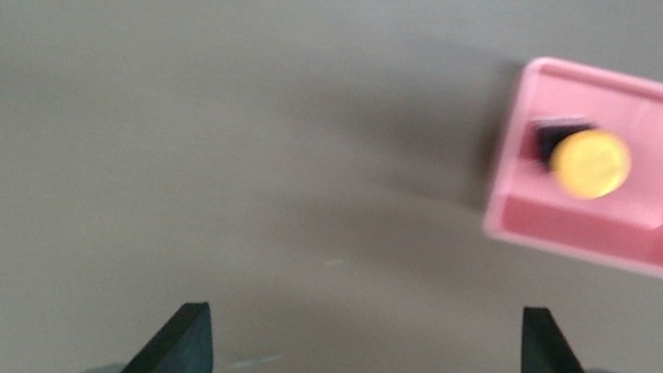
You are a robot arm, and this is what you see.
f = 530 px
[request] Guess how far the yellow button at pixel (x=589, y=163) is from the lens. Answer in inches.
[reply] 11.4 inches
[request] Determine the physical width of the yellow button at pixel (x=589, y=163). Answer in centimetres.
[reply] 4.0 centimetres
